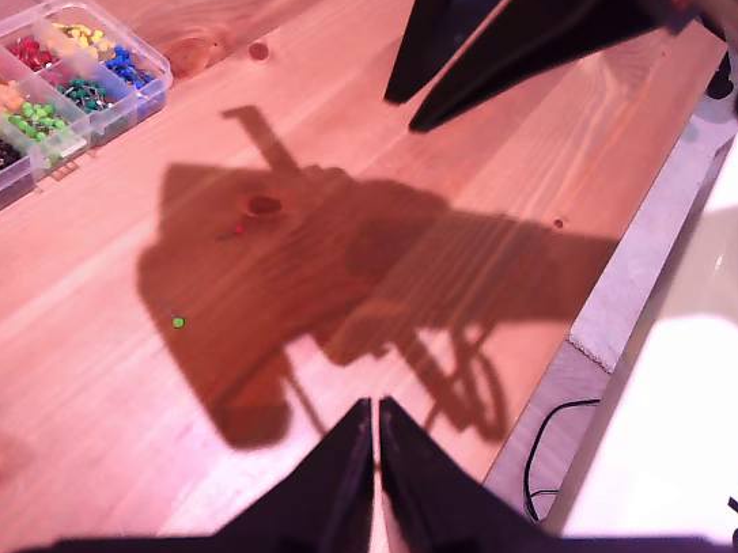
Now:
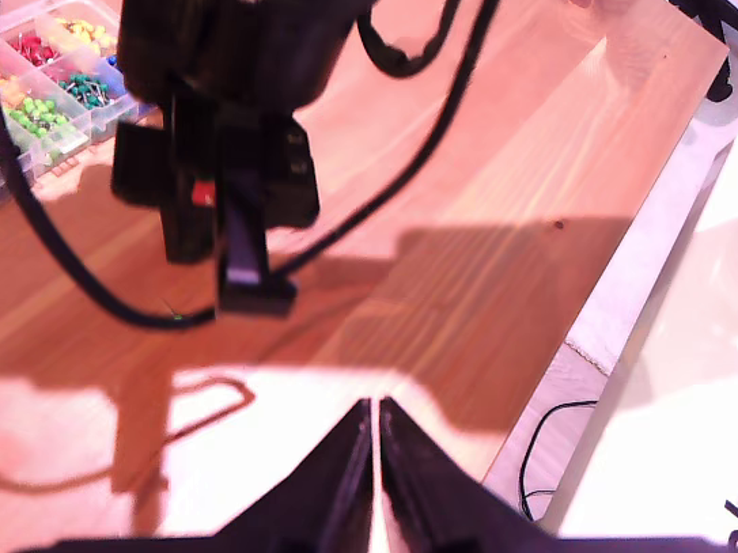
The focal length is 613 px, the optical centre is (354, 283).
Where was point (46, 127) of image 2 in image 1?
[45, 131]
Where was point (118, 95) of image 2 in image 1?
[117, 99]
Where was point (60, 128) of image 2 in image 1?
[59, 132]
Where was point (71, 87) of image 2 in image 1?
[69, 91]
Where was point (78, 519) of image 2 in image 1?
[80, 521]
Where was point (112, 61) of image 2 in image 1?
[110, 65]
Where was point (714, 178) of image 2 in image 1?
[714, 176]
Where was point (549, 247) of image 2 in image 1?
[550, 245]
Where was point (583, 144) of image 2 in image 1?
[582, 142]
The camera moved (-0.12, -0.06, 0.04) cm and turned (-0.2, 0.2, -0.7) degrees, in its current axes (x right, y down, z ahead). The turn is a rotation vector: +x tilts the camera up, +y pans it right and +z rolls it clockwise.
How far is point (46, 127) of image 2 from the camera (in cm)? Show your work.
Match in image 1: (45, 131)
Lens distortion: small
Without the rotation = (45, 131) rotated by (0.2, -0.2, 0.7) degrees = (44, 125)
Disparity in x = 44 − 46 = -2 px, too small to triangulate
Depth ≈ 25.3 cm
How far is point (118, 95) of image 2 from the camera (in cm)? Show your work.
Match in image 1: (117, 99)
Lens distortion: small
Without the rotation = (117, 99) rotated by (0.2, -0.2, 0.7) degrees = (117, 94)
Disparity in x = 117 − 118 = -1 px, too small to triangulate
Depth ≈ 27.4 cm
